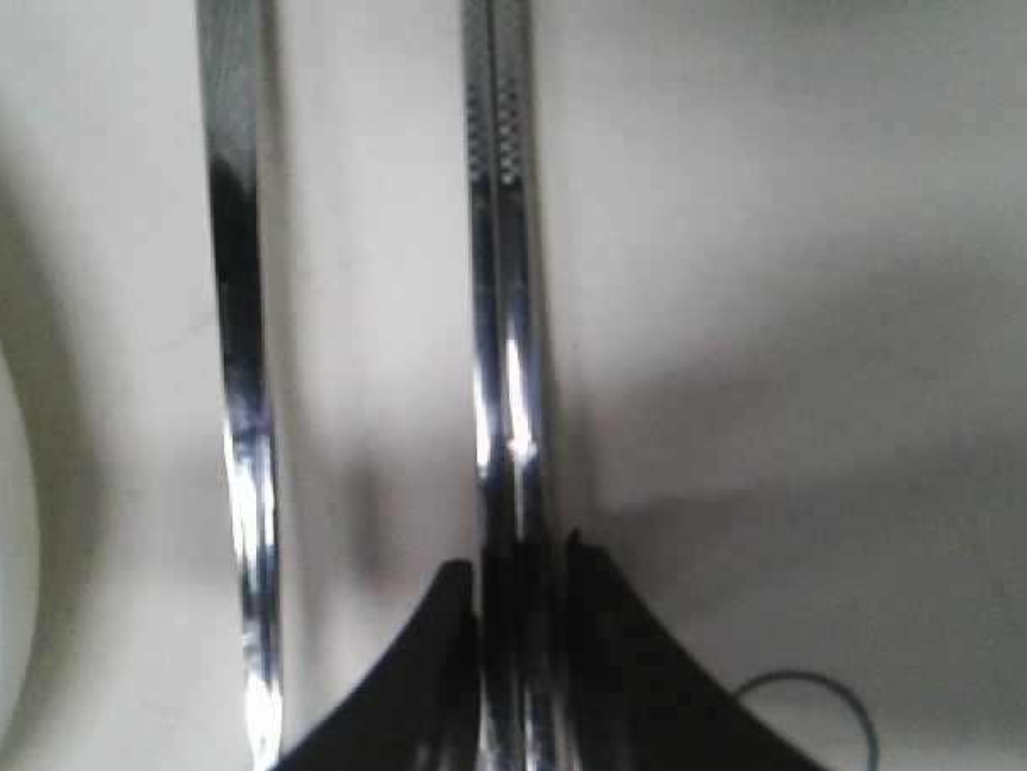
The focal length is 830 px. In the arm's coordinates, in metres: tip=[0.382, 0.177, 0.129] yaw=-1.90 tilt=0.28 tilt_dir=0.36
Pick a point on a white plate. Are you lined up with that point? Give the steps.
White plate: pixel (2, 493)
Spot straight below the gripper: (533, 610)
Error right in the image ~ -0.077 m
Error up in the image ~ 0.017 m
Image right, in the arm's axes = (cos(yaw), sin(yaw)) = (cos(-1.90), sin(-1.90)) = (-0.323, -0.946)
Image up, in the arm's axes = (-sin(yaw), cos(yaw)) = (0.946, -0.323)
Move = error right * image right + error up * image up = -0.077 * (-0.323, -0.946) + 0.017 * (0.946, -0.323) = (0.041, 0.067) m
Goal = tip + move = (0.382, 0.177) + (0.041, 0.067) = (0.423, 0.244) m
Distance to move = sqrt(0.041**2 + 0.067**2) = 0.079 m
Lined up (within 0.02 m)? 0.079 >= 0.02, so no
